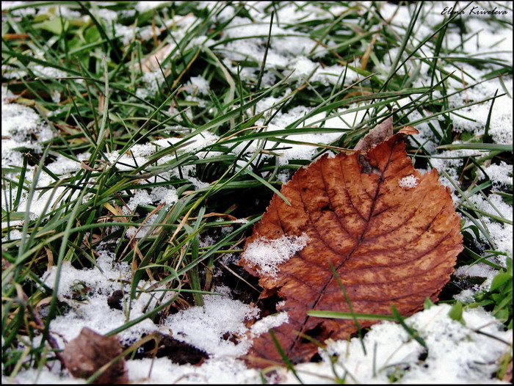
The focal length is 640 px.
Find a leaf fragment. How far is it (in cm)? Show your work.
Location: (356, 245)
Endpoints: (248, 359), (433, 170)
Size in the image = √((433 - 248)² + (359 - 170)²) = 264 px
True size ≈ 8.5 cm
Depth = focal length × true size / size in the image = 640 × 8.5 / 264 = 20.6 cm
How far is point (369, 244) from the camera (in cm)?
20.4
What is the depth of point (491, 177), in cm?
24.1
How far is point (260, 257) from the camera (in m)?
0.207
